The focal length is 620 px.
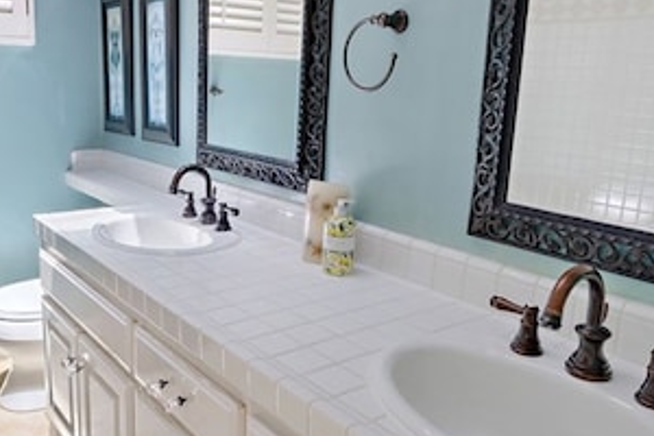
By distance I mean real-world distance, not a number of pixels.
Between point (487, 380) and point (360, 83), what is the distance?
0.76m

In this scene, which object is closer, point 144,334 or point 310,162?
point 144,334

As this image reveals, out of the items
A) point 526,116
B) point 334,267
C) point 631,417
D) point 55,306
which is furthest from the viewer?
point 55,306

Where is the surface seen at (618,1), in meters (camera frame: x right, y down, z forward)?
(0.49, -0.37, 1.12)

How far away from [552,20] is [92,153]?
2.13m

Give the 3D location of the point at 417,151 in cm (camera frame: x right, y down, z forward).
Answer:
(20, -15, 144)

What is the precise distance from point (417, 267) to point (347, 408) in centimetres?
59

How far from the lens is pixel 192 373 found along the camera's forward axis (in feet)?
3.88

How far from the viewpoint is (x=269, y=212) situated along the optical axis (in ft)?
5.97

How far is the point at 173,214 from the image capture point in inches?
78.0

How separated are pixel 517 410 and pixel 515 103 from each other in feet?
1.88

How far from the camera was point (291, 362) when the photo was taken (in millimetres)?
1034

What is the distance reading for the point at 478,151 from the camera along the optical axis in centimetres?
133

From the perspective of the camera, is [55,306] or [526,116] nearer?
[526,116]

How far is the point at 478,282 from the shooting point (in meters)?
1.33

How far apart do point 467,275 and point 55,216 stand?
128cm

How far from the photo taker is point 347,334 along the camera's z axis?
1.16 m

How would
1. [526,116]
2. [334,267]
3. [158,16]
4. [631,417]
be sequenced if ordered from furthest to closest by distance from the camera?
1. [158,16]
2. [334,267]
3. [526,116]
4. [631,417]

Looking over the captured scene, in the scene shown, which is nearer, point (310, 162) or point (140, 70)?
point (310, 162)

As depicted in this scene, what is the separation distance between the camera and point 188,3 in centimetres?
208

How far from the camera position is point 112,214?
6.44ft

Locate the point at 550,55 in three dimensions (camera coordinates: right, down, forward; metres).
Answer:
(0.41, -0.31, 1.21)

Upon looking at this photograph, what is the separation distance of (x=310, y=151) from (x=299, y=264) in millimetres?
325
